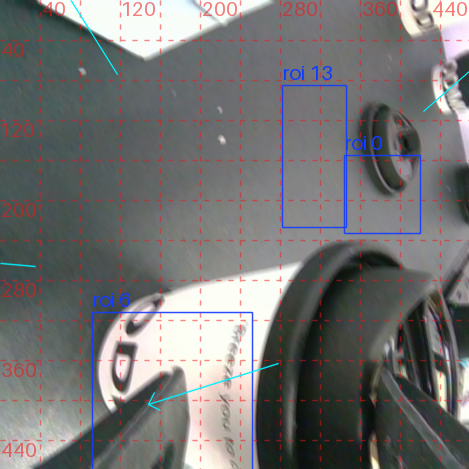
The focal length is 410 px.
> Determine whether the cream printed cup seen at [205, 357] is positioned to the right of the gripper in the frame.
No.
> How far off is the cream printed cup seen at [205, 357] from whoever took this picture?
11.0 cm.
